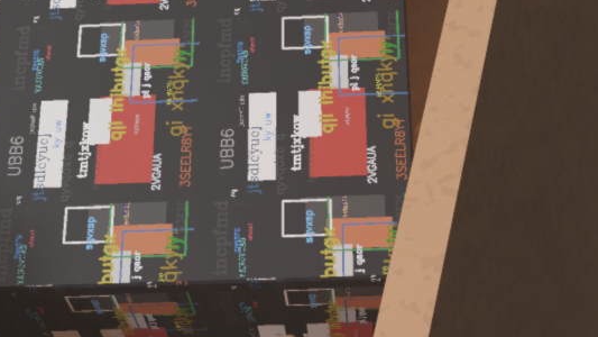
the spot at [334, 240] distance to camera:
38.7 cm
depth of the spot at [413, 293]:
24.9 cm
closest between the spot at [85, 164] and the spot at [399, 239]:
the spot at [399, 239]
